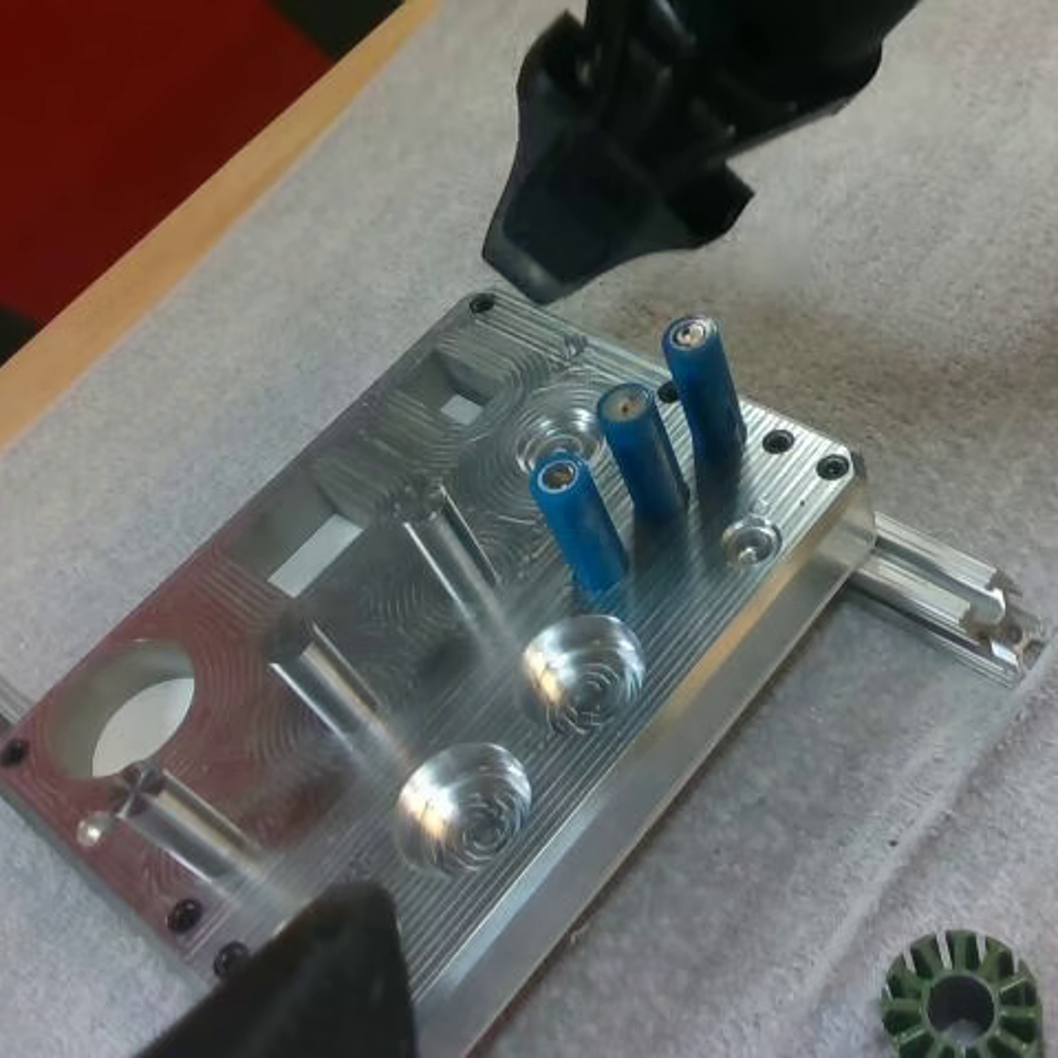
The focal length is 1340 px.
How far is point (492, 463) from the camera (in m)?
0.46
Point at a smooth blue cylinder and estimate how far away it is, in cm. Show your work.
Pixel: (629, 413)
Endpoints: (618, 462), (670, 443)
Apparent size = √((670 - 618)² + (462 - 443)²) = 55 px
Real size ≈ 1.7 cm
Depth = focal length × real size / apparent size = 1340 × 1.7 / 55 = 41.4 cm
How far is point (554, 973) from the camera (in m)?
0.41
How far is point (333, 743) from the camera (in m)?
0.41
